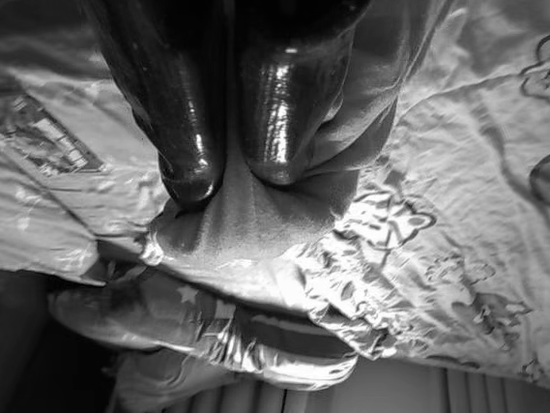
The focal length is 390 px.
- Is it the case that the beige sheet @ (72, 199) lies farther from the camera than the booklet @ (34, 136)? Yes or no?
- Yes.
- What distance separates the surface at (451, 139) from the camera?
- Roughly 52.7 centimeters.
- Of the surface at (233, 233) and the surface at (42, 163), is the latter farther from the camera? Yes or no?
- Yes.
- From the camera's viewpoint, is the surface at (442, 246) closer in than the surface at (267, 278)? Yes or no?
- Yes.
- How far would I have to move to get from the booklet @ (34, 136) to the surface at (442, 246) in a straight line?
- Roughly 78.6 centimeters.
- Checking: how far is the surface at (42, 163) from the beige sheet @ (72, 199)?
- Roughly 14.7 centimeters.
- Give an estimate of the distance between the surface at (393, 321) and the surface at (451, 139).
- Roughly 74.3 centimeters.
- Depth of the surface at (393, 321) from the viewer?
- Roughly 112.8 centimeters.
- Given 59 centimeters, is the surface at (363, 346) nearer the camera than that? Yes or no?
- No.
